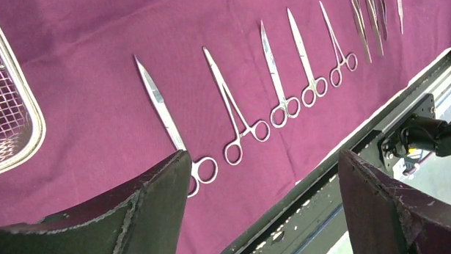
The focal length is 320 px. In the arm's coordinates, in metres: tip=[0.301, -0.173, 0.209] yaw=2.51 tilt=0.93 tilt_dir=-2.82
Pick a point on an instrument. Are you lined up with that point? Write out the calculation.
Instrument: at (158, 101)
Spot straight below the gripper: (140, 108)
Error right in the picture ≈ 0.017 m
Error up in the picture ≈ 0.005 m
Picture right, in the arm's axes = (cos(yaw), sin(yaw)) = (cos(2.51), sin(2.51)) = (-0.807, 0.590)
Picture up, in the arm's axes = (-sin(yaw), cos(yaw)) = (-0.590, -0.807)
Move = error right × picture right + error up × picture up = 0.017 × (-0.807, 0.590) + 0.005 × (-0.590, -0.807) = (-0.017, 0.006) m
Goal = tip + move = (0.301, -0.173) + (-0.017, 0.006) = (0.284, -0.167) m
Distance to move = √((-0.017)² + 0.006²) = 0.018 m
Lined up (within 0.02 m)? 0.018 < 0.02, so yes
